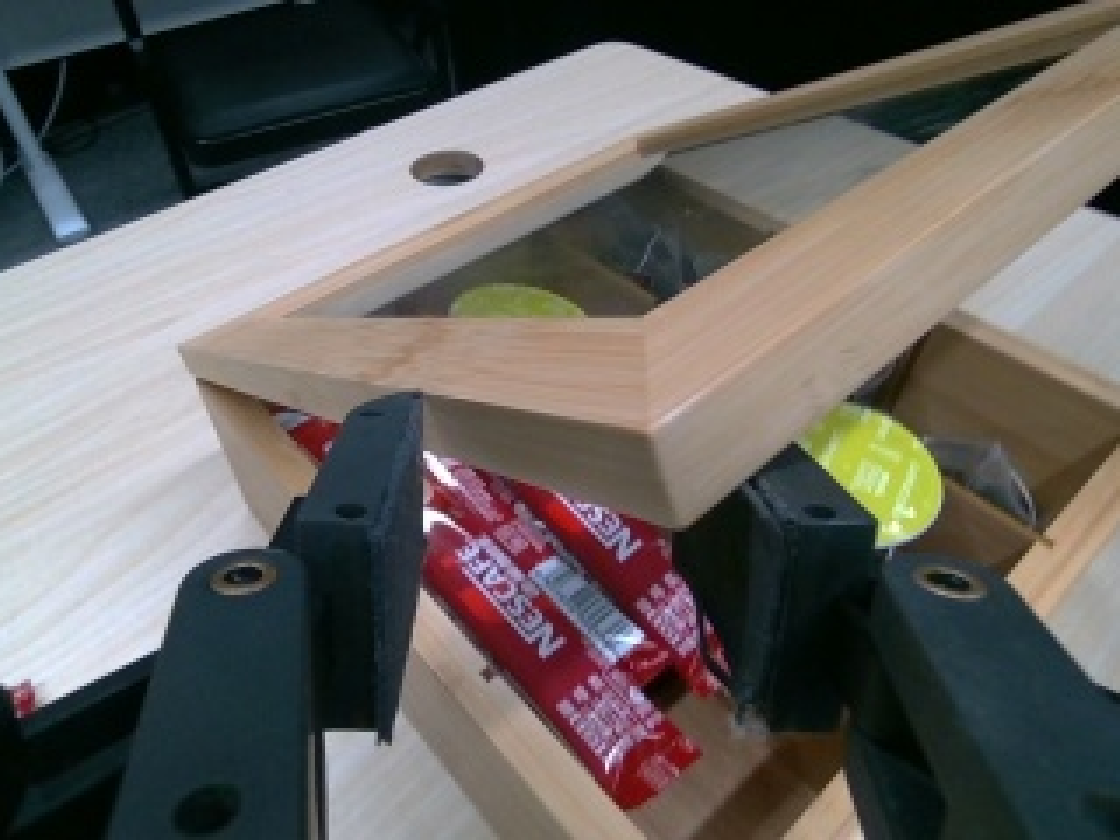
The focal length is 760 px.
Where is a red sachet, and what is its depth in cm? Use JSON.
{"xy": [628, 743], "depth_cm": 18.1}
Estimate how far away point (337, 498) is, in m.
0.08
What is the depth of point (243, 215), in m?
0.48
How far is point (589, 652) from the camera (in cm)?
19.4
